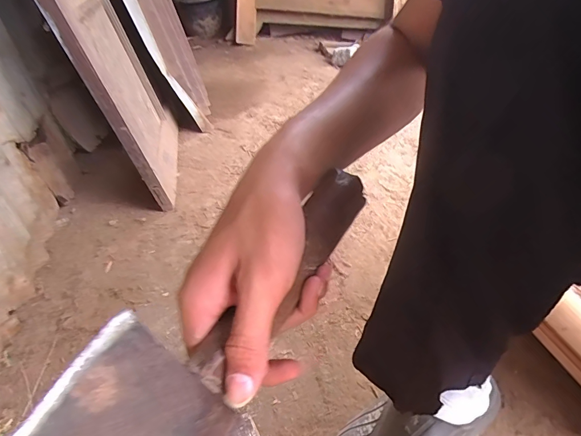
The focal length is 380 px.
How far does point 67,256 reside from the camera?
2.433ft

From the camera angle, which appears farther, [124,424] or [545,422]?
[545,422]

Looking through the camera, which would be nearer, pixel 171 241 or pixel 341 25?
pixel 171 241

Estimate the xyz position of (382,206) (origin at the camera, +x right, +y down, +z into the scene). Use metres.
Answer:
(0.207, -0.024, 0.853)

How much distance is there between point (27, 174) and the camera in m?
0.74

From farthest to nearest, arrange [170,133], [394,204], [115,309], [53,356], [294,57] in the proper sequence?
[294,57]
[170,133]
[394,204]
[115,309]
[53,356]

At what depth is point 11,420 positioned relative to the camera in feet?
1.64

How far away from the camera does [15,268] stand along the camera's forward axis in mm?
656

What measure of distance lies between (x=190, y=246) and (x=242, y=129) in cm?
55.1

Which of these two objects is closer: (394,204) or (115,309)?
(115,309)

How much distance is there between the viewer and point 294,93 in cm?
141.3

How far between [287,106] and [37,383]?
3.521ft

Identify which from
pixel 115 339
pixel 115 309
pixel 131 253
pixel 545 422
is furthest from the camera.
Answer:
pixel 131 253

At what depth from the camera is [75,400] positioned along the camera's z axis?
0.471ft

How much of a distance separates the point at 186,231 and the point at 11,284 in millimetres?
311

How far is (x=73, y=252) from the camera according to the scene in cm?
74.8

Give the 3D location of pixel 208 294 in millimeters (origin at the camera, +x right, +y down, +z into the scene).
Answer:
(-46, 43, 209)

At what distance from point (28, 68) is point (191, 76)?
0.43 metres

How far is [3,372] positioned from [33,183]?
0.37m

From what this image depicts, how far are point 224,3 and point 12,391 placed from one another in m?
1.79

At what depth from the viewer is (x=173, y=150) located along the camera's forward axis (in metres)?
1.07

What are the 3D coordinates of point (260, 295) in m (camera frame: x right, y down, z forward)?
(-0.016, 0.041, 0.195)

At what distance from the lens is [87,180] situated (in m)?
0.96
